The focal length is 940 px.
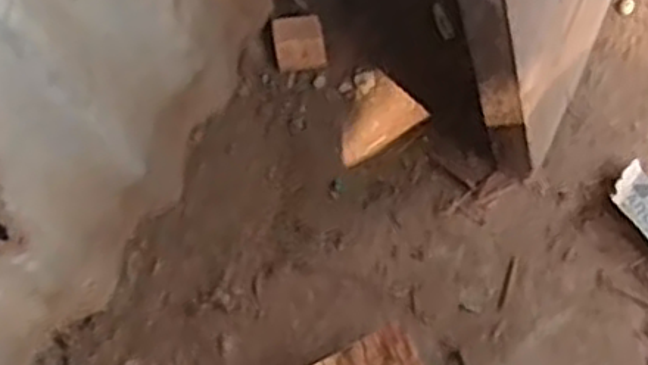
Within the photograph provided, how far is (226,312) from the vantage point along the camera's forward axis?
2.050ft

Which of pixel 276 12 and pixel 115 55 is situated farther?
pixel 276 12

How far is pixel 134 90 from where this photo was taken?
0.555 m

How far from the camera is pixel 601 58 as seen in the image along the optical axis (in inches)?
26.42

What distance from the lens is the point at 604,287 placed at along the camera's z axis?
1.958ft

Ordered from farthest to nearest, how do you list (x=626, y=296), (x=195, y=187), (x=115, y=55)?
1. (x=195, y=187)
2. (x=626, y=296)
3. (x=115, y=55)

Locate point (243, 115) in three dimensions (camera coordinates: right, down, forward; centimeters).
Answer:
(-5.7, -4.8, 67.1)

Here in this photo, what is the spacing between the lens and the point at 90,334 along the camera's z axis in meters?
0.639

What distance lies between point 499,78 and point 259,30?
0.224 m

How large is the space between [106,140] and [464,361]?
259 mm

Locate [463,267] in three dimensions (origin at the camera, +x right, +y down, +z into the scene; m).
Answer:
(0.092, 0.056, 0.622)

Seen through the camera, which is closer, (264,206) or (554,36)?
(554,36)

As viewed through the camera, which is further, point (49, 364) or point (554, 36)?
point (49, 364)

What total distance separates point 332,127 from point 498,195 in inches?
4.95

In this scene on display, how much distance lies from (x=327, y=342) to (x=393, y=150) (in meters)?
0.137

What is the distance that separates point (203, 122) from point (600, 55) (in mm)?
291

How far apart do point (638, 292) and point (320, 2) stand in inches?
11.80

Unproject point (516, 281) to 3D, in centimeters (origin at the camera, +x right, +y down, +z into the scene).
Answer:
(12.6, 6.5, 61.4)

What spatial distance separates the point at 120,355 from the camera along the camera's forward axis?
24.75 inches

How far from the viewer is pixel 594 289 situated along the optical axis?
594 millimetres

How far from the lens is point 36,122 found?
1.598ft

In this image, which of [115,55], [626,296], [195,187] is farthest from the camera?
[195,187]

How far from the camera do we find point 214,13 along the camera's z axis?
1.991 feet
